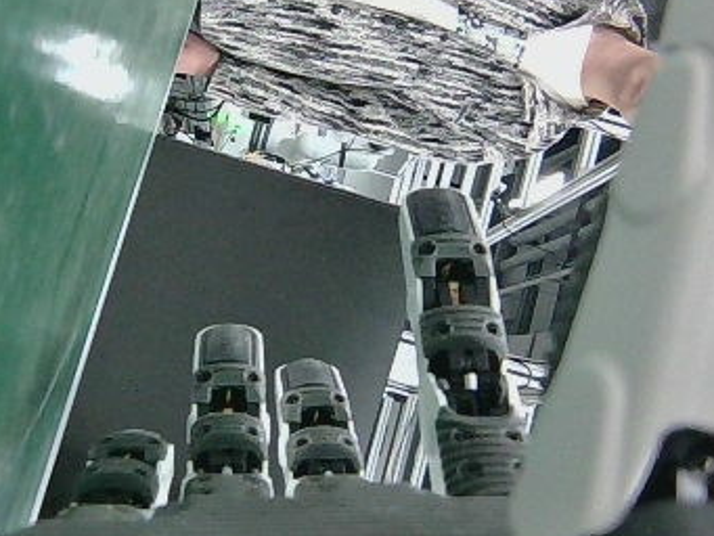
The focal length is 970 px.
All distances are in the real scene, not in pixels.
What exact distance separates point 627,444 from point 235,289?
20.06 inches

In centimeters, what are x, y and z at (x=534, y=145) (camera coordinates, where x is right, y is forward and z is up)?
(29.3, 164.9, 20.4)

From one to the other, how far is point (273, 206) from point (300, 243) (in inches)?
1.07

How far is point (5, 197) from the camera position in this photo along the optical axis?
0.124 meters

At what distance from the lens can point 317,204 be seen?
564 millimetres

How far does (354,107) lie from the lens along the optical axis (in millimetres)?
1608

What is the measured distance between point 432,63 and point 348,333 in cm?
104.3

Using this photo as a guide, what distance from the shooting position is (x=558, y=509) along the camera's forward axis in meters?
0.075

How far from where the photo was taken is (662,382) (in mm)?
71

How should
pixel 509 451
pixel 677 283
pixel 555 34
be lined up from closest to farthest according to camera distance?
pixel 677 283 → pixel 509 451 → pixel 555 34

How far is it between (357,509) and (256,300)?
480 millimetres

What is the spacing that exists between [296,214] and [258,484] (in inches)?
13.95

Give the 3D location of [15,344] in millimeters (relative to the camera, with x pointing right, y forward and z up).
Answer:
(-67, 185, -15)

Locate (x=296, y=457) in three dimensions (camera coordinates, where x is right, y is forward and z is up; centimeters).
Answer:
(-1.5, 23.5, -4.6)

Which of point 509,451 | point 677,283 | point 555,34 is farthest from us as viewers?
point 555,34

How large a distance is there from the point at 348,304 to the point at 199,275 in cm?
9.0

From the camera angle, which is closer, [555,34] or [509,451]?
[509,451]

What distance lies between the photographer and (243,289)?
0.573 m

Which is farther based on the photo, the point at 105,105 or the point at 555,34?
the point at 555,34

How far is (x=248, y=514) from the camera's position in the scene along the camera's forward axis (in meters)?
0.095

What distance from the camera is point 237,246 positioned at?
56.9 centimetres

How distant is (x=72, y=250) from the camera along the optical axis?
22.6 cm
